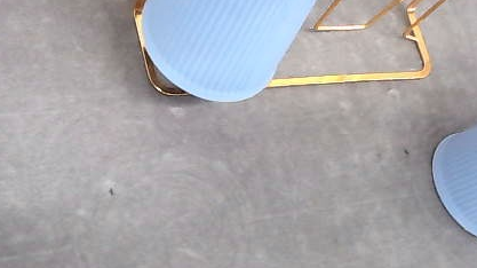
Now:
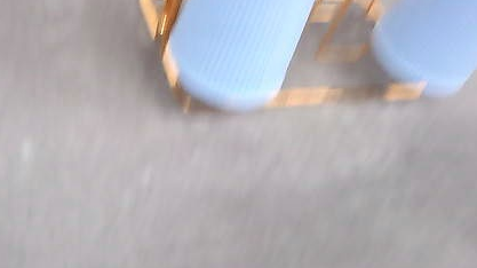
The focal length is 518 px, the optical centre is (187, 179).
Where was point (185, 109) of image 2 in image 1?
[160, 89]
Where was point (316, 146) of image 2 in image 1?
[308, 136]
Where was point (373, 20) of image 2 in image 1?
out of view
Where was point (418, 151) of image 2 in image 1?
[419, 144]
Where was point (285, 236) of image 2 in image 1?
[265, 248]
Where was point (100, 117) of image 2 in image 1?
[57, 98]
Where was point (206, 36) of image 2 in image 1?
[188, 16]
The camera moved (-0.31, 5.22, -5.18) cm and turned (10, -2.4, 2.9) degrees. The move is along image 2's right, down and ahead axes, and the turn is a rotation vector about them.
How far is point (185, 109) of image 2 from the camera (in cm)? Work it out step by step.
Match in image 1: (160, 89)
Lens distortion: small
Corrected for the turn = (160, 89) rotated by (-10, 2.4, -2.9) degrees = (180, 181)
Shift in y = 181 - 109 = 72 px
Pixels from centre = 181 - 179 = 2 px
Depth = (focal length * move down - pixels from centre * move ahead) / shift = (518 * 5.22 - 2 * (-5.18)) / 72 = (2703.96 - (-10.36)) / 72 = 2714.32 / 72 = 37.7 cm
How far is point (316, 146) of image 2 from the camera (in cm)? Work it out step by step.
Match in image 1: (308, 136)
Lens distortion: small
Corrected for the turn = (308, 136) rotated by (-10, 2.4, -2.9) degrees = (331, 220)
Shift in y = 220 - 146 = 74 px
Pixels from centre = 220 - 179 = 41 px
Depth = (focal length * move down - pixels from centre * move ahead) / shift = (518 * 5.22 - 41 * (-5.18)) / 74 = (2703.96 - (-212.38)) / 74 = 2916.34 / 74 = 39.4 cm
